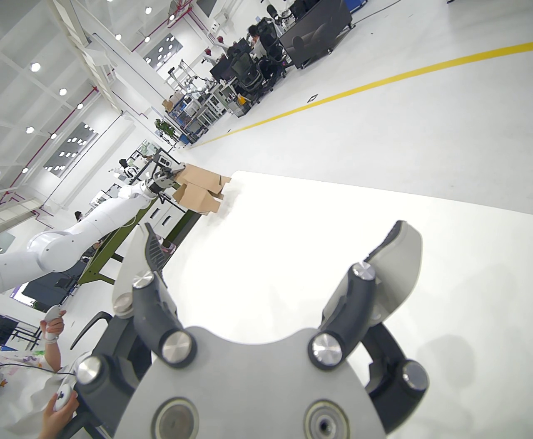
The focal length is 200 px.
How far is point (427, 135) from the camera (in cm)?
106.9
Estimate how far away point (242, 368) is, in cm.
5.3
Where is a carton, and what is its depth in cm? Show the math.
Position in the image: (200, 186)
Endpoints: (190, 209), (206, 170)
Apparent span = √((206 − 190)² + (209 − 170)²) = 42 px
Real span ≈ 14.6 cm
Depth = focal length × real span ÷ apparent span = 200 × 14.6 ÷ 42 = 69.5 cm
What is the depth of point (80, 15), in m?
3.13
